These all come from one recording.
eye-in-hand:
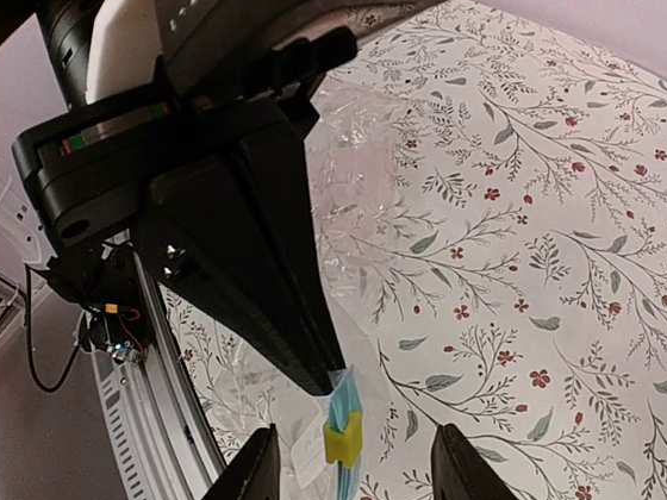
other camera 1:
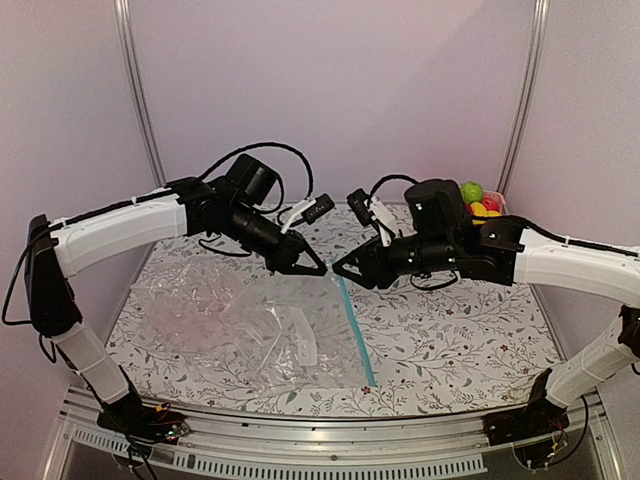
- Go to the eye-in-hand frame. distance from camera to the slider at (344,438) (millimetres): 98
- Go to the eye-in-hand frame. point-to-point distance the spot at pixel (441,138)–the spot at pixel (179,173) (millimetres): 427
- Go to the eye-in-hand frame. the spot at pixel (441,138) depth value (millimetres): 467
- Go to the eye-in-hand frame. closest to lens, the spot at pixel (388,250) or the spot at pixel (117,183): spot at pixel (117,183)
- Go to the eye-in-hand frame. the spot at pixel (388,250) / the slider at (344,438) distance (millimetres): 322
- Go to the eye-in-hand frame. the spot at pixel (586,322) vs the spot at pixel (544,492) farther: spot at pixel (586,322)
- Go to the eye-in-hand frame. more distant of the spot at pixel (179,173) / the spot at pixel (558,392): spot at pixel (558,392)
